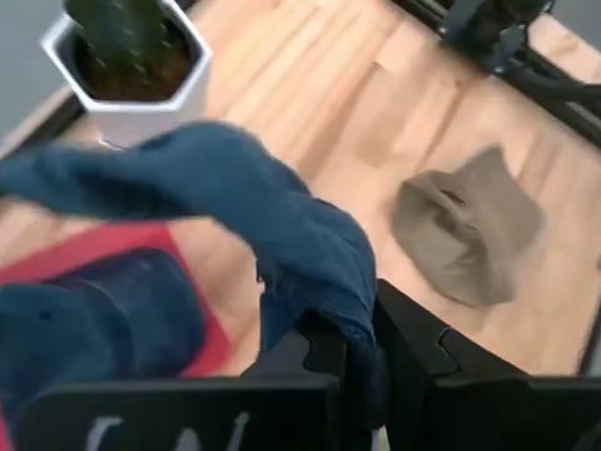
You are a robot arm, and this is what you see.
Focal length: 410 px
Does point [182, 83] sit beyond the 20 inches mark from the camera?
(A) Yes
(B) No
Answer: B
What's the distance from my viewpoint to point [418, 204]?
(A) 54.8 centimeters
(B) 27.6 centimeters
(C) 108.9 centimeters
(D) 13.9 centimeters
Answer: A
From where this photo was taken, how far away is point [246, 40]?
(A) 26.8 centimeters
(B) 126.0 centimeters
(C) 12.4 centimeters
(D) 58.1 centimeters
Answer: D
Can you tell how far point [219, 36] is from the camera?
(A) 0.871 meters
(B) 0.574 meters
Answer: B
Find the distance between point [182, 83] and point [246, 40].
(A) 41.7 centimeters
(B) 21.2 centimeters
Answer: B
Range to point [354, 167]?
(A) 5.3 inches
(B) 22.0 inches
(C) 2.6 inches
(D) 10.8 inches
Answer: B
